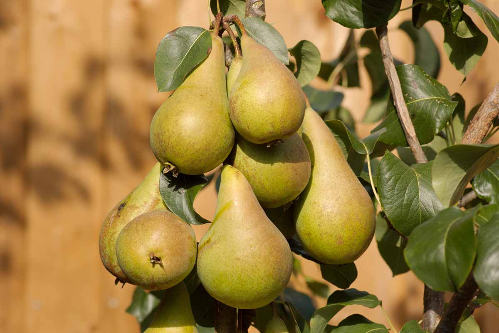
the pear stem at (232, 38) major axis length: 3cm
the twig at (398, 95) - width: 1cm
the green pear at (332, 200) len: 12cm
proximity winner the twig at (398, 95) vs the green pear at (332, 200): the green pear
